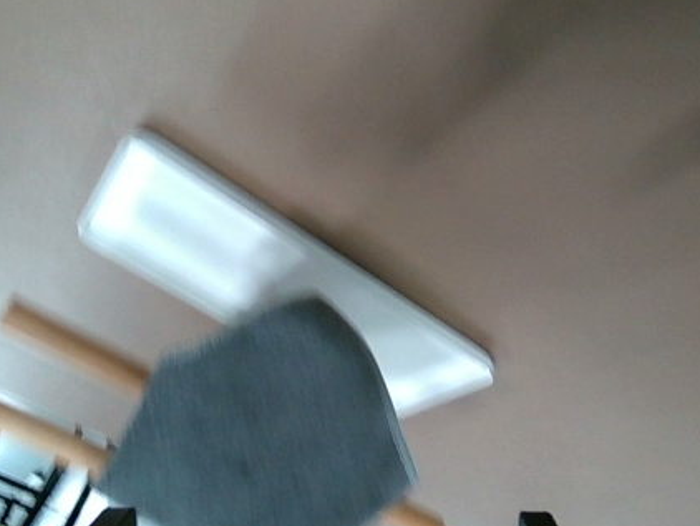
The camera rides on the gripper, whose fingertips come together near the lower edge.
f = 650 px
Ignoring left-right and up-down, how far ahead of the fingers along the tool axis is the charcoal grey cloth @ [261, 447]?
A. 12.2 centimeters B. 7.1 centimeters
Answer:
A
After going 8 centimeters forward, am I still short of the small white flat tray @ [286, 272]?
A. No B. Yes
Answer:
B
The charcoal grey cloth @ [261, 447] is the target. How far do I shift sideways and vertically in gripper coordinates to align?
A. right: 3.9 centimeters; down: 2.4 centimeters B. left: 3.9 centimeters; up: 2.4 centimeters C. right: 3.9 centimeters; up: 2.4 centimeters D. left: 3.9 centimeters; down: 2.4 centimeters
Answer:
D
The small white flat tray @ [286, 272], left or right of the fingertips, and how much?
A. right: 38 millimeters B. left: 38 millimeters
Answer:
B
